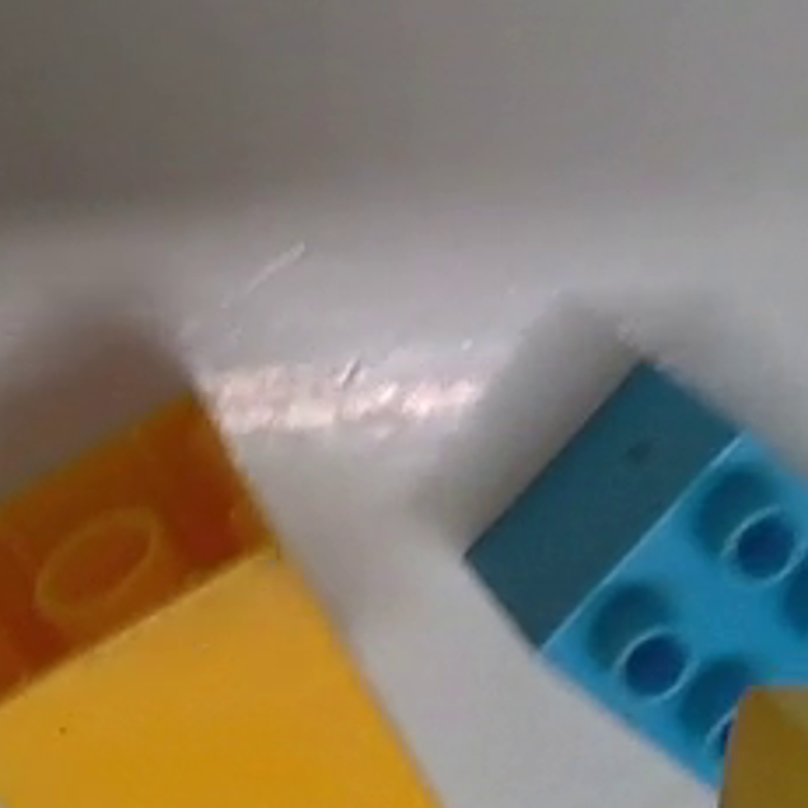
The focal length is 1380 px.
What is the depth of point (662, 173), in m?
0.146
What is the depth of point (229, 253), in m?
0.137
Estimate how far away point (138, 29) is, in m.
0.128
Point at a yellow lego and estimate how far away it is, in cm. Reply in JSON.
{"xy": [159, 704], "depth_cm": 11.3}
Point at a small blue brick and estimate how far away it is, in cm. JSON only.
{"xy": [662, 564], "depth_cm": 13.9}
